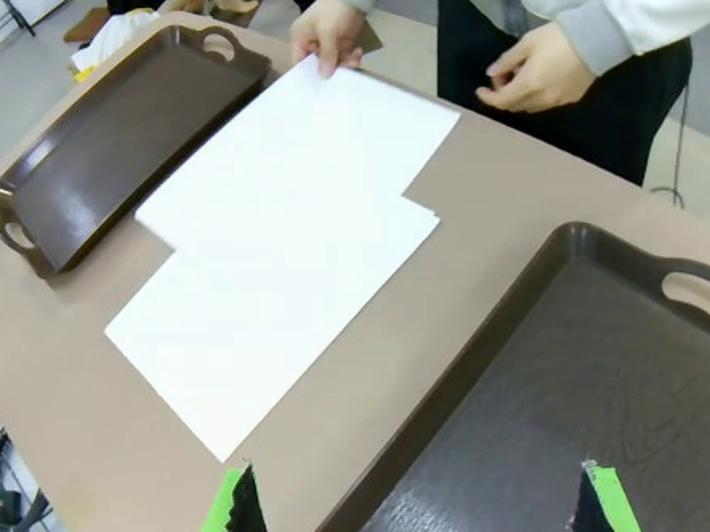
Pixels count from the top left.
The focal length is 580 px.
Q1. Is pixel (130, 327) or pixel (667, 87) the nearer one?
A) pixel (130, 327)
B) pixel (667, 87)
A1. A)

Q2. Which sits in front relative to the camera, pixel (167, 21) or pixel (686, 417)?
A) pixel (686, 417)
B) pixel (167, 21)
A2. A)

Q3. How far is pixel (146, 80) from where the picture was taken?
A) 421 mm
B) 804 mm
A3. B)

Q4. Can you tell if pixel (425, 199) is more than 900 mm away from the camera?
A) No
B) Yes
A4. A)

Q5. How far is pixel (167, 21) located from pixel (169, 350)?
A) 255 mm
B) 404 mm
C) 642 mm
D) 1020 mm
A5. C)

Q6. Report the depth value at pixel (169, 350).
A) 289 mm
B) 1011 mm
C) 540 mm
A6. C)

